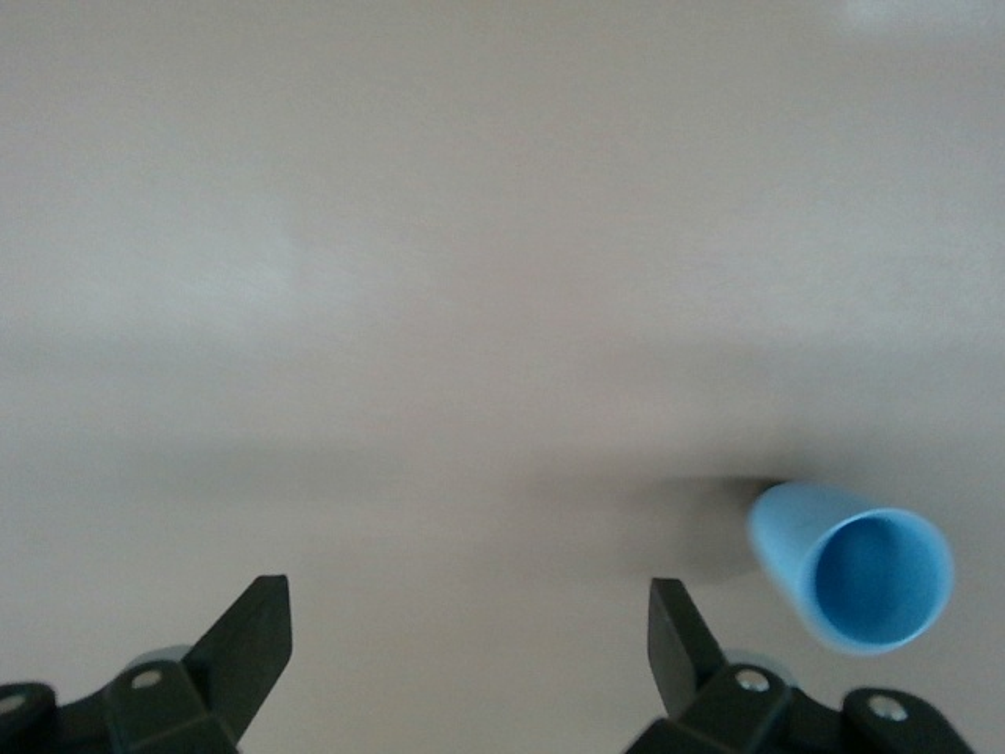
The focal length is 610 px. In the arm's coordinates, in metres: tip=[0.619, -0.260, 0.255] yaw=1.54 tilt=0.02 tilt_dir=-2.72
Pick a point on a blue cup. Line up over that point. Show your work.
Blue cup: at (864, 569)
Going straight down, the gripper lands at: (496, 449)
Offset right in the image ~ 0.231 m
Offset up in the image ~ -0.072 m
Image right, in the arm's axes = (cos(yaw), sin(yaw)) = (cos(1.54), sin(1.54)) = (0.031, 1.000)
Image up, in the arm's axes = (-sin(yaw), cos(yaw)) = (-1.000, 0.031)
Move = offset right * image right + offset up * image up = 0.231 * (0.031, 1.000) + (-0.072) * (-1.000, 0.031) = (0.079, 0.229) m
New position = tip + move = (0.619, -0.260) + (0.079, 0.229) = (0.698, -0.031) m
Length of the move = sqrt(0.079**2 + 0.229**2) = 0.242 m
Lined up already (within 0.02 m)? 0.242 >= 0.02, so no
